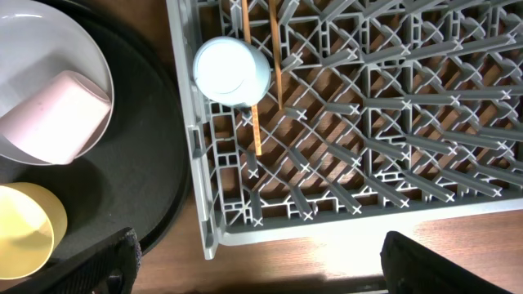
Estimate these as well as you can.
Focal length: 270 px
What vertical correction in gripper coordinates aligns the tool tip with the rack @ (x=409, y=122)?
You'd move 4.5cm down.
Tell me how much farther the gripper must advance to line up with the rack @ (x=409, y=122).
Around 25.8cm forward.
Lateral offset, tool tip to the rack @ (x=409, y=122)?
19.5cm right.
